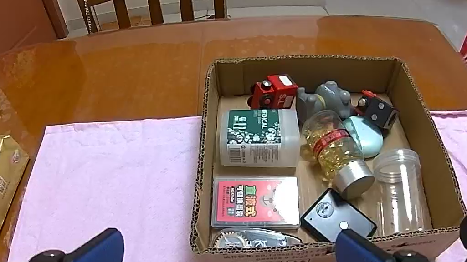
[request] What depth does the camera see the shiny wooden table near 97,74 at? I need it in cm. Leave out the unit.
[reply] 53.1
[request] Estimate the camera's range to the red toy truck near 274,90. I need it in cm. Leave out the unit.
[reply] 38.7
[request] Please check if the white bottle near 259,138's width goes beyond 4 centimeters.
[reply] yes
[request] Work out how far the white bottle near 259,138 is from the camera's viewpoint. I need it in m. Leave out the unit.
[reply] 0.343
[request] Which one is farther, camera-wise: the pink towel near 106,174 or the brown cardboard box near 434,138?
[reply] pink towel
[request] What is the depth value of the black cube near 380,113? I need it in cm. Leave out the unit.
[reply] 36.3
